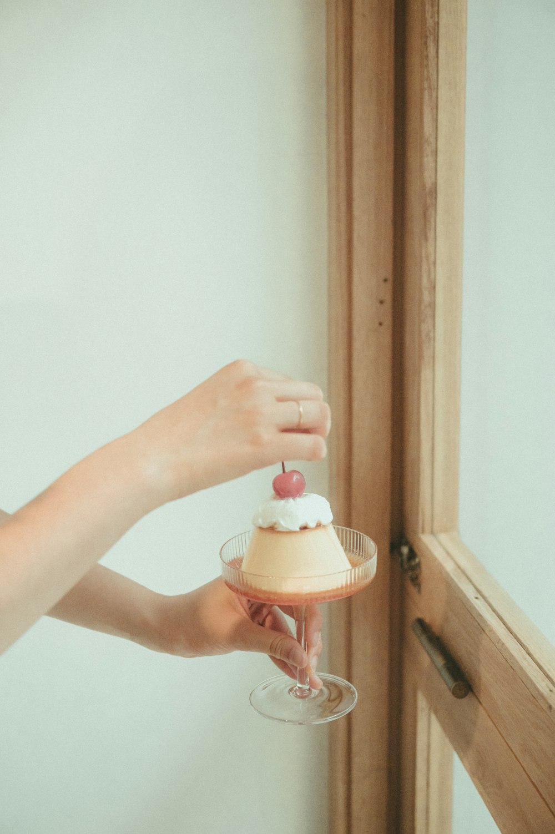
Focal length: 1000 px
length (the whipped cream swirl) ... 4.9 cm.
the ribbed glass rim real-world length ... 10.7 cm.
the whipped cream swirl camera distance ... 62.4 cm.
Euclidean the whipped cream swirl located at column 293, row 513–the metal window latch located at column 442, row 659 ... 17.5 cm.
